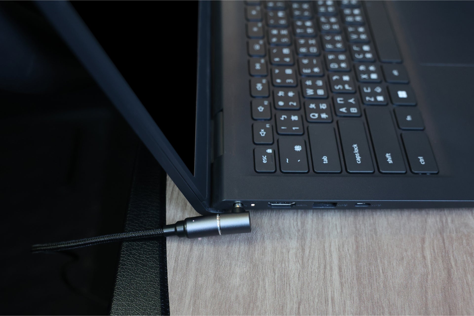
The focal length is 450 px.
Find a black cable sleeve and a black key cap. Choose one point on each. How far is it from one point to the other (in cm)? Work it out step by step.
Black cable sleeve: at (96, 240), depth: about 24.4 cm
Black key cap: at (385, 140), depth: about 26.5 cm
Gap across the image: about 17.0 cm
Depth gap = 26.5 - 24.4 = 2.1 cm
Distance = sqrt(gap across the image^2 + depth gap^2) = sqrt(17.0^2 + 2.1^2) = 17.1 cm
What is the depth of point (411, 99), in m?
0.28
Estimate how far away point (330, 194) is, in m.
0.24
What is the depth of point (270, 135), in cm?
26.3
